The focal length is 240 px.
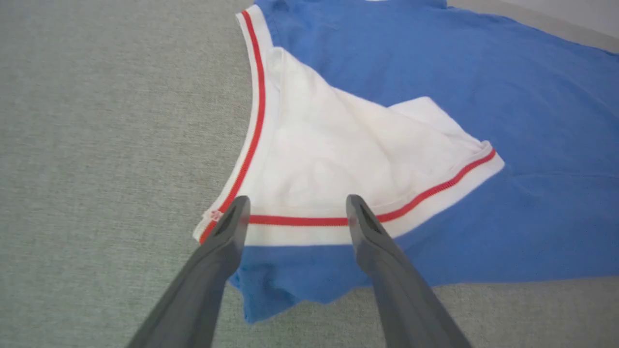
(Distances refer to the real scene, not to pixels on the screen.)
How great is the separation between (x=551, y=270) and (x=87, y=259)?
0.29 meters

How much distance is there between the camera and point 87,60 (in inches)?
6.48

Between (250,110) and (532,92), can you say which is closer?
(250,110)

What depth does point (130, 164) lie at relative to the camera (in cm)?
14.1

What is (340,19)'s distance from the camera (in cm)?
20.8

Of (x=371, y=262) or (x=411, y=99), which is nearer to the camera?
(x=371, y=262)

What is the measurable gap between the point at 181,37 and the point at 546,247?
0.31 m

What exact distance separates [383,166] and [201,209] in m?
0.11

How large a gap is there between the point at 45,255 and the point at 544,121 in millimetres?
379

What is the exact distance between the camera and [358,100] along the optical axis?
151 mm

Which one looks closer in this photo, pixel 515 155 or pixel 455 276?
pixel 455 276

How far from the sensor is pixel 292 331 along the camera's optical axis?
0.13 metres

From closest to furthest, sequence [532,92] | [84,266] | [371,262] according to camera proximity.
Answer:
[371,262] < [84,266] < [532,92]

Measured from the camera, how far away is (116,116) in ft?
0.49

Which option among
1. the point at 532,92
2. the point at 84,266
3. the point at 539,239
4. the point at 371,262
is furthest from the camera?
the point at 532,92

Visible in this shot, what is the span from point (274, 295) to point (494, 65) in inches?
11.23

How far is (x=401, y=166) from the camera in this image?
5.59 inches

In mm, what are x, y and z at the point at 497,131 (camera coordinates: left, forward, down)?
(-153, 186, -44)

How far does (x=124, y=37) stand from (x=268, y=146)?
15.3cm

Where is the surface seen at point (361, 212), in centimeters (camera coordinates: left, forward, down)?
(-2.1, 9.3, 1.0)

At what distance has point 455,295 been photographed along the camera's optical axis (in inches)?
5.81

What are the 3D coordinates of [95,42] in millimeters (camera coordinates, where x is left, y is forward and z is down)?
(164, 173, -111)

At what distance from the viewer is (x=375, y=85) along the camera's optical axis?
187 millimetres
